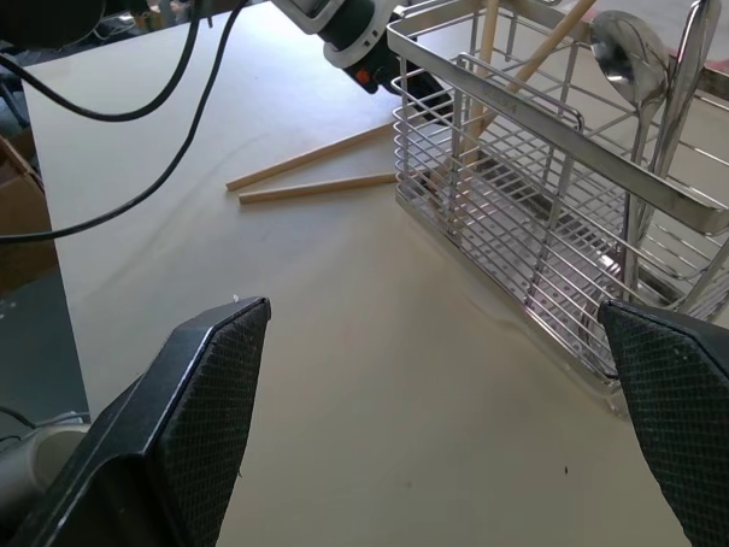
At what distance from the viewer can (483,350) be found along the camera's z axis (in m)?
0.283

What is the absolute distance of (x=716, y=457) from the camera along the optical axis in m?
0.066

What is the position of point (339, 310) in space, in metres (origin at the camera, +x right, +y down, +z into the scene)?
(-0.017, 0.024, 0.313)

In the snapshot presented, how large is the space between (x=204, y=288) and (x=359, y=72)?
21.0cm

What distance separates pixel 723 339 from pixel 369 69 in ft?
1.171

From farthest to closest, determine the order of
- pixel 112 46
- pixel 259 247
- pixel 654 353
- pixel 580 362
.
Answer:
pixel 112 46, pixel 259 247, pixel 580 362, pixel 654 353

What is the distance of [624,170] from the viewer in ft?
0.564

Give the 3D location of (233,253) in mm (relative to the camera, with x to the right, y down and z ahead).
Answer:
(-99, -15, 357)

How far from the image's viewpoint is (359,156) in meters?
0.429

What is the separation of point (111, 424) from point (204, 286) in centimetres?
28.9

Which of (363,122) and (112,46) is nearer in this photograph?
(363,122)

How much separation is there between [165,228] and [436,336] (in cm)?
23.5

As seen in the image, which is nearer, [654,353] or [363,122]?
[654,353]

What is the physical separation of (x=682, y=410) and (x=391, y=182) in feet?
1.126

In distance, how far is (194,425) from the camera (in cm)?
6.5

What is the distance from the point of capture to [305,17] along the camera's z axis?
0.337 metres

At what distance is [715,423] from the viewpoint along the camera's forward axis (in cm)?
6.7

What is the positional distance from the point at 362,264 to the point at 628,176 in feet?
0.645

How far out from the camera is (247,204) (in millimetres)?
394

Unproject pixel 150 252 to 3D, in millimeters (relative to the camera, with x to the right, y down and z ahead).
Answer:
(-165, -16, 364)

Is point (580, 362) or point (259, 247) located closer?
point (580, 362)

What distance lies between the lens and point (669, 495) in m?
0.077

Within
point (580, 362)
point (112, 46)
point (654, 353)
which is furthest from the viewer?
point (112, 46)
